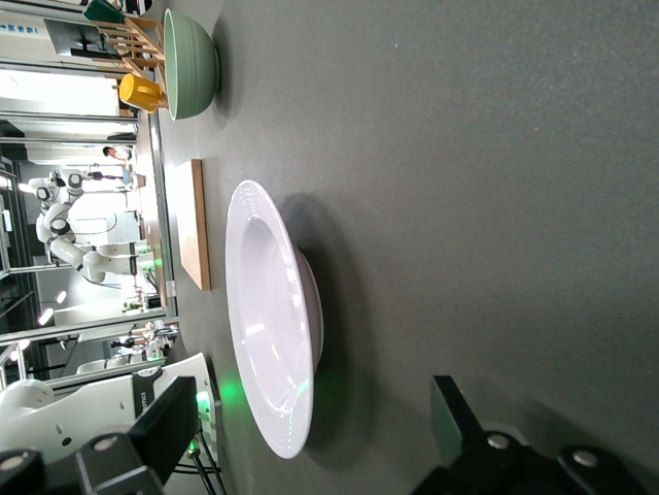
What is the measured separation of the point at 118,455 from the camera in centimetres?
10.3

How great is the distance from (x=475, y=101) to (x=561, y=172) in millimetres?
46

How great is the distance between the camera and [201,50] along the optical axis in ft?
1.58

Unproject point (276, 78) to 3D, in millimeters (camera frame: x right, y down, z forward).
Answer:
(-47, -143, 334)

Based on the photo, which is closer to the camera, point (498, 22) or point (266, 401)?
point (498, 22)

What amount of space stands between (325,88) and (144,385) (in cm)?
71.8

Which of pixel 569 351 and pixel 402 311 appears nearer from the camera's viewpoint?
pixel 569 351

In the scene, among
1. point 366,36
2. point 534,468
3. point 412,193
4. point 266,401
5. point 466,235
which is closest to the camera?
point 534,468

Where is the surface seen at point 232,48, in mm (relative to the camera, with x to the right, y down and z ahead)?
(-114, -226, 448)

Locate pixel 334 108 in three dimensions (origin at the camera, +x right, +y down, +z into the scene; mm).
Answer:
(1, -88, 249)

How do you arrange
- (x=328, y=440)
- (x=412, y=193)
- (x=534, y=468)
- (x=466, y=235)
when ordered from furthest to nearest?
(x=328, y=440) > (x=412, y=193) > (x=466, y=235) > (x=534, y=468)

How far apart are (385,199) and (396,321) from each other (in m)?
0.06

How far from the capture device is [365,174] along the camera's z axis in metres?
0.22

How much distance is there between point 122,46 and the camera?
41.29 inches

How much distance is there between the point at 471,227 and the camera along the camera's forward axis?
15.9cm

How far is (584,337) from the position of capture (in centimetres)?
12.2

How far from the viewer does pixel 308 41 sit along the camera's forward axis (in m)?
0.27

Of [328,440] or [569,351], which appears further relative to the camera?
[328,440]

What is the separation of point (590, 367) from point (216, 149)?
21.40 inches

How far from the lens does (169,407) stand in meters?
0.13

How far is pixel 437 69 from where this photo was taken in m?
0.17

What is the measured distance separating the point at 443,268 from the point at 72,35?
2.74 metres
